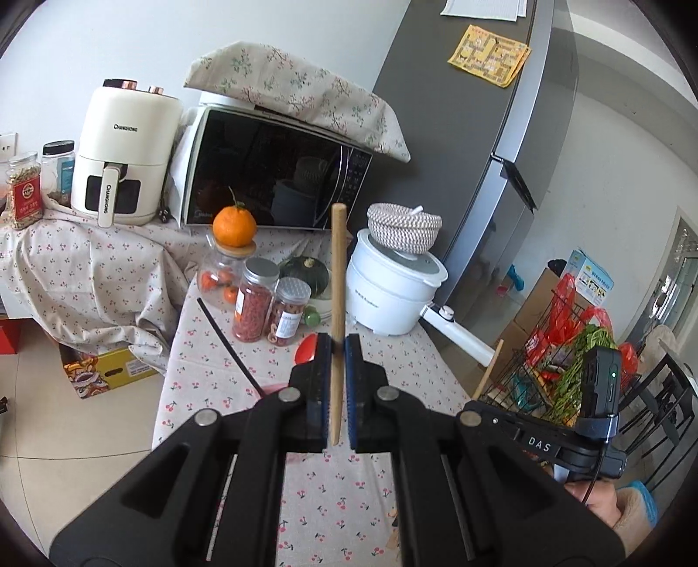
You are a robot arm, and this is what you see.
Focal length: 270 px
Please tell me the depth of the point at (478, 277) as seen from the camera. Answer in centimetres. around 86.0 centimetres
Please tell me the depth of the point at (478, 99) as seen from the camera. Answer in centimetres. around 58.3 centimetres
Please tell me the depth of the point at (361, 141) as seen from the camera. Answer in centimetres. around 60.4 centimetres
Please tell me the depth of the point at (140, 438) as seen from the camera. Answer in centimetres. around 42.2 centimetres
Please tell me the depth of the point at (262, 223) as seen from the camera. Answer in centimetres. around 61.1 centimetres
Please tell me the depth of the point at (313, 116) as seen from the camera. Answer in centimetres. around 50.2 centimetres
